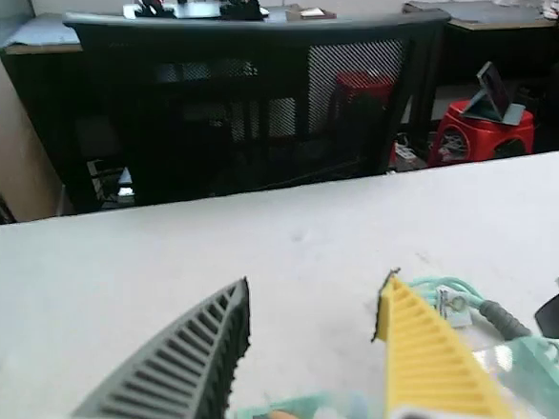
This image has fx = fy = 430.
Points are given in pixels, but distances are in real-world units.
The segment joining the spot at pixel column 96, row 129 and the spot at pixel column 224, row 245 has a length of 134 centimetres.
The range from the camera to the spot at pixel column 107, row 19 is 49 centimetres.
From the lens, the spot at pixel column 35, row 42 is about 142 centimetres away.
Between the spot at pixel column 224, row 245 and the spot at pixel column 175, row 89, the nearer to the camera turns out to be the spot at pixel column 224, row 245.
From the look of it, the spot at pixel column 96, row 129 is 160 centimetres from the camera.
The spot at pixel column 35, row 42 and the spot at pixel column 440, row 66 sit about 159 centimetres from each other.
